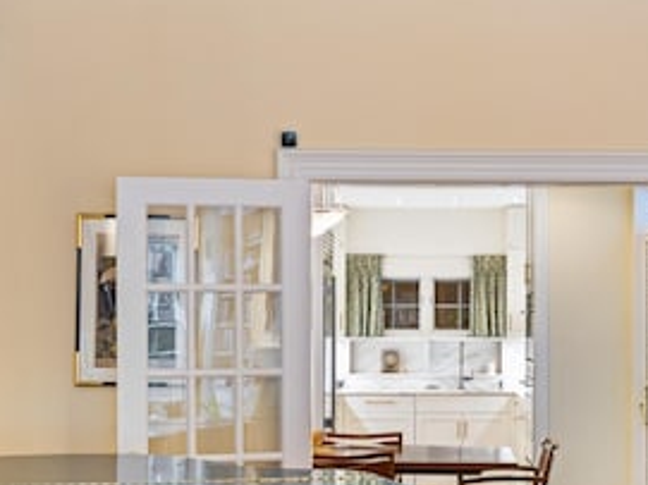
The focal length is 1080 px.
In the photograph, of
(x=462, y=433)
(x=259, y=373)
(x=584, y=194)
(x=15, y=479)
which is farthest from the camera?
(x=462, y=433)

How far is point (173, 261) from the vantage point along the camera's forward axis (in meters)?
4.49

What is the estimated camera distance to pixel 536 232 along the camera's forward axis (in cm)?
727

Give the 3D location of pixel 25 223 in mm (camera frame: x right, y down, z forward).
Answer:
(-1236, -70, 4740)

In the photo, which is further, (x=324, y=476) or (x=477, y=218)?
(x=477, y=218)

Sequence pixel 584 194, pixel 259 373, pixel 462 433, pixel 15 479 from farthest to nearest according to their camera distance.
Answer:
pixel 462 433 > pixel 584 194 > pixel 259 373 > pixel 15 479

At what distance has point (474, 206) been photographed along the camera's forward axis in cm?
1066

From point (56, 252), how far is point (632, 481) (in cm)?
427

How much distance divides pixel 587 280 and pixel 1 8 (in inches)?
161

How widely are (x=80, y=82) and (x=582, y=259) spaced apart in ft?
12.3

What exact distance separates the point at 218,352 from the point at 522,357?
6.41m

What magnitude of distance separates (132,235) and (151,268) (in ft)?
0.50

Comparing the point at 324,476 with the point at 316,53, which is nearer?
the point at 324,476

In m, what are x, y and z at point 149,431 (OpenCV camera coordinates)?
(-0.70, 0.76, 4.42)

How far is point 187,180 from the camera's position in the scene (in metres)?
4.48

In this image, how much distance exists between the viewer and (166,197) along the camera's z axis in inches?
176

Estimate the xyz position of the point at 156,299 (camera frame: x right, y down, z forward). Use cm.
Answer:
(-66, 24, 446)

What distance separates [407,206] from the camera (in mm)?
10752

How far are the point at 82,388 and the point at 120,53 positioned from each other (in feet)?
4.64

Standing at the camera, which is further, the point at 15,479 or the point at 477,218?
the point at 477,218

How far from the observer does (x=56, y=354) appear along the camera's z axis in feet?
15.4

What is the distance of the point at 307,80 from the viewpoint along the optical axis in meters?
4.69

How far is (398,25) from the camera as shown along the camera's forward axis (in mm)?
4666
